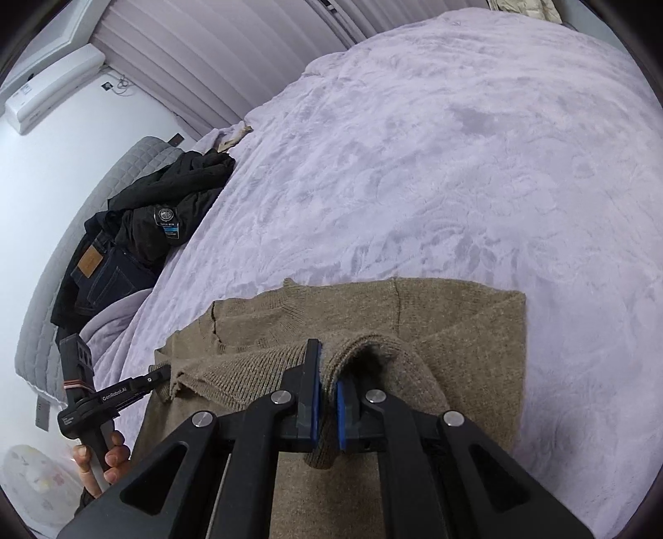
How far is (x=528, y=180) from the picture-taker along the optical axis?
0.124 m

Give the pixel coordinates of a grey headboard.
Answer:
[54, 265]

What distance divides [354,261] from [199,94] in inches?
80.53

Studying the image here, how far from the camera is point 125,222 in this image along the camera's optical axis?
50.1cm

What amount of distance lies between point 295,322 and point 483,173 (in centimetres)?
19.1

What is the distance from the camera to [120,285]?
0.573 metres

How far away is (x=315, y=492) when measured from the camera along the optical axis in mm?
113

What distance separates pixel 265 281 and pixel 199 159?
54.4 cm

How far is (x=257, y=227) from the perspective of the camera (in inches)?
12.95

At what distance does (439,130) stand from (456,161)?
2.26 inches

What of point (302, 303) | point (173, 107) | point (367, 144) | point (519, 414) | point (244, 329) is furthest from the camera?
point (173, 107)

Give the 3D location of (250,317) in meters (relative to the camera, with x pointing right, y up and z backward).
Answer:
(-0.072, -0.034, -0.242)

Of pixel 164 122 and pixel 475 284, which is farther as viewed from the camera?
pixel 164 122

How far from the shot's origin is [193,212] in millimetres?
538

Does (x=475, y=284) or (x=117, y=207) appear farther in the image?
(x=117, y=207)

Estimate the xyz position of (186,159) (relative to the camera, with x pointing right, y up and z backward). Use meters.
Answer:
(-0.396, 0.354, -0.592)

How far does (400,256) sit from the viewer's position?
0.575 ft

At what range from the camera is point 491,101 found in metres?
0.166
